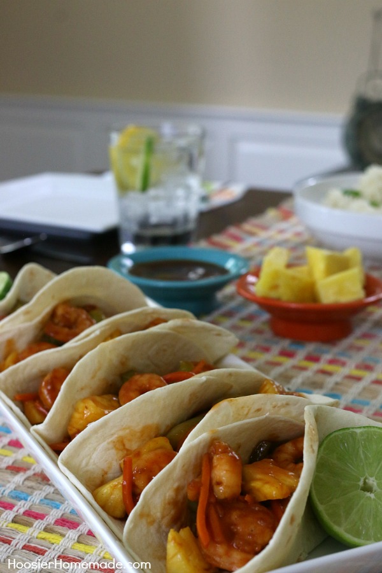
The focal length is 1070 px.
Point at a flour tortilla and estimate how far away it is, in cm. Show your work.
Location: (165, 418)
Edges: (60, 468), (328, 399)
Span in pixels = sqrt((328 - 60)^2 + (468 - 399)^2) = 277 px
Physical span ≈ 14.1 cm
Distance = focal length * physical span / span in pixels = 1070 * 14.1 / 277 = 54.5 cm
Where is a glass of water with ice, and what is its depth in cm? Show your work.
Location: (155, 185)
Edges: (154, 128), (158, 245)
Span in pixels = sqrt((158 - 154)^2 + (245 - 128)^2) = 117 px
Physical span ≈ 10.9 cm
Distance = focal length * physical span / span in pixels = 1070 * 10.9 / 117 = 99.7 cm
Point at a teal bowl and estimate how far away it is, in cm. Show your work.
Location: (184, 287)
Edges: (107, 265), (246, 272)
Span in pixels = sqrt((246 - 107)^2 + (272 - 265)^2) = 139 px
Physical span ≈ 10.7 cm
Distance = focal length * physical span / span in pixels = 1070 * 10.7 / 139 = 82.4 cm
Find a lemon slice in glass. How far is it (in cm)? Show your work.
Location: (133, 158)
Edges: (127, 190), (138, 125)
Span in pixels = sqrt((138 - 127)^2 + (190 - 125)^2) = 66 px
Physical span ≈ 6.1 cm
Distance = focal length * physical span / span in pixels = 1070 * 6.1 / 66 = 98.9 cm
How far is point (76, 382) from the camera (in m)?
0.592
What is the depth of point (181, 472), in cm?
50.9
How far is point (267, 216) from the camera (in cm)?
112.5
